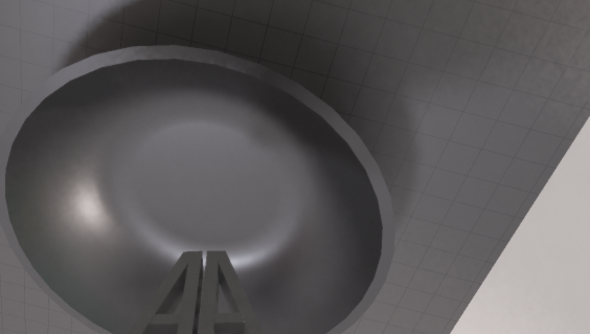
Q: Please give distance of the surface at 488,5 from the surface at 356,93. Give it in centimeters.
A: 3.6 centimeters.
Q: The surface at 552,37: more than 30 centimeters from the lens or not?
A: No.
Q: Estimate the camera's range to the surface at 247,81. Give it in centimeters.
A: 13.6 centimeters.
